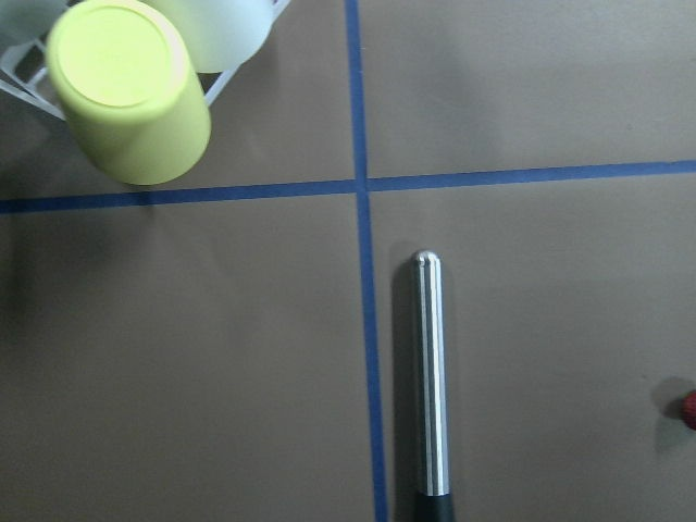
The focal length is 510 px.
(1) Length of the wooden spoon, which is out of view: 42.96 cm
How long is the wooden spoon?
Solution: The wooden spoon is 42.96 cm long.
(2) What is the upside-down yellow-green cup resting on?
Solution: It is resting on a white rack.
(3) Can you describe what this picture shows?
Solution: A shiny metal rod with a dark end lies on a grayish-brown surface marked with crossing lines, with cups on a rack at the upper left and part of a small red object at the right edge.
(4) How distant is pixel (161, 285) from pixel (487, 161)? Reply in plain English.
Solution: 10.1 inches or so.
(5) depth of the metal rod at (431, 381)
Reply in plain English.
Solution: I'd estimate 14.2 inches.
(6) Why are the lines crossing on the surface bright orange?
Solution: The crossing lines aren't orange; they are blue.
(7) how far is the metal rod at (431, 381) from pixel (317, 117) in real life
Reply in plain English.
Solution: About 8.2 inches.
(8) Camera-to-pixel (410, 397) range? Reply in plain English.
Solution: It's about 14.7 inches away.
